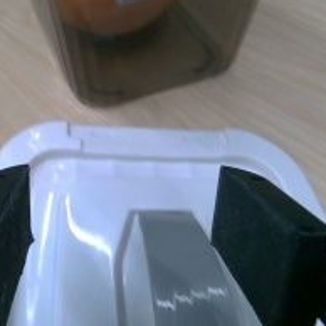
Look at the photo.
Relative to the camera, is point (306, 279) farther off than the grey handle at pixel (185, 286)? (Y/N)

N

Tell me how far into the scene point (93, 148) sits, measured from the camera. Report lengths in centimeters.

roughly 19.4 cm

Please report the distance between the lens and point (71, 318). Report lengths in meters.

roughly 0.149 m

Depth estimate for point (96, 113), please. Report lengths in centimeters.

roughly 25.4 cm

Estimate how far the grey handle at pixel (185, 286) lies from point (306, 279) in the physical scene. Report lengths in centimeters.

roughly 6.4 cm

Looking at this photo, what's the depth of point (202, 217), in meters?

roughly 0.185 m

